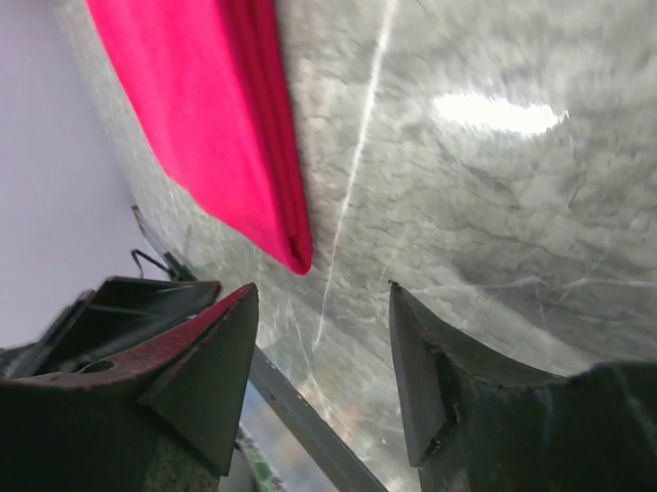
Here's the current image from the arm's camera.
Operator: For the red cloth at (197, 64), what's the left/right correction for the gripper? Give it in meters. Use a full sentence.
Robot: Lining my fingers up with the red cloth at (197, 64) takes a sideways move of 0.068 meters to the left.
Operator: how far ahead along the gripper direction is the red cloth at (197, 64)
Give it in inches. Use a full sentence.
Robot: In the gripper's forward direction, the gap from the tips to the red cloth at (197, 64) measures 4.8 inches.
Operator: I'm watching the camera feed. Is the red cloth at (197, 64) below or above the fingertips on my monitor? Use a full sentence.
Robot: The red cloth at (197, 64) appears above the fingertips in the frame.
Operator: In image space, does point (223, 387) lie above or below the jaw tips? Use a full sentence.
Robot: Point (223, 387) appears below the jaw tips in the photo.
